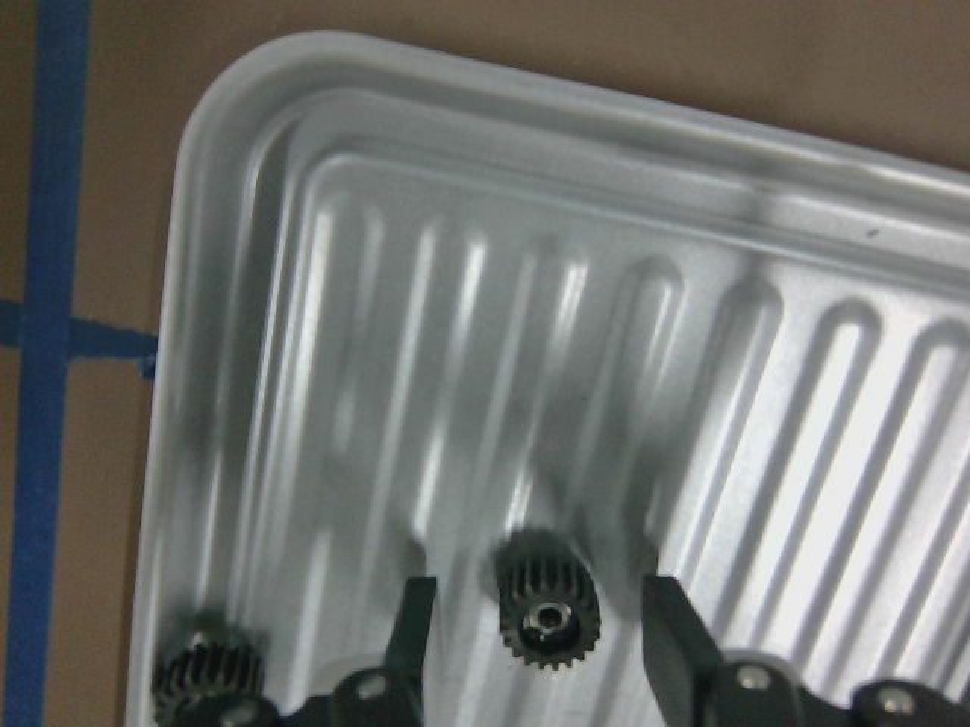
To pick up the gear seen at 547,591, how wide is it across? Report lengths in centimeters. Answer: 2.1
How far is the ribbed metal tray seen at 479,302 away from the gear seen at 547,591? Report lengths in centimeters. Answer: 6.0
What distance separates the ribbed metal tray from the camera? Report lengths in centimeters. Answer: 14.1
